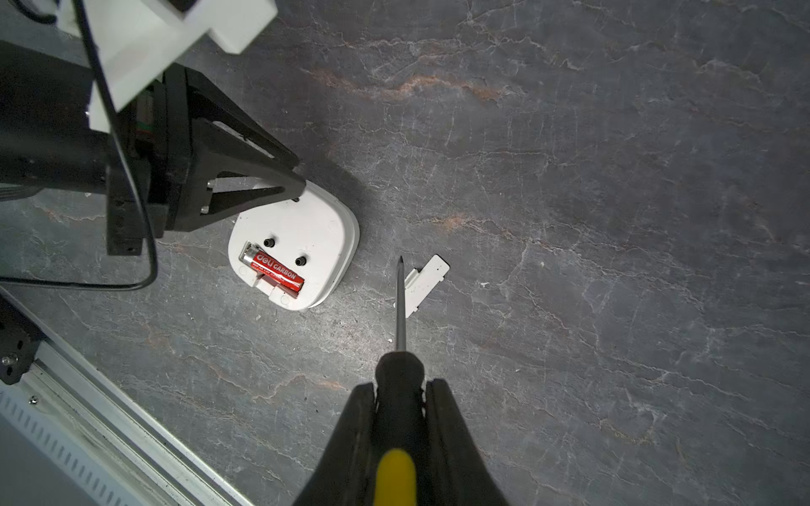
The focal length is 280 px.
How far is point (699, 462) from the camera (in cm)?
22.1
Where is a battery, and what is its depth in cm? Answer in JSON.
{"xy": [282, 278], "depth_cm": 22.6}
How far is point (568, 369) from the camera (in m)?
0.231
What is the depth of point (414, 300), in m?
0.247
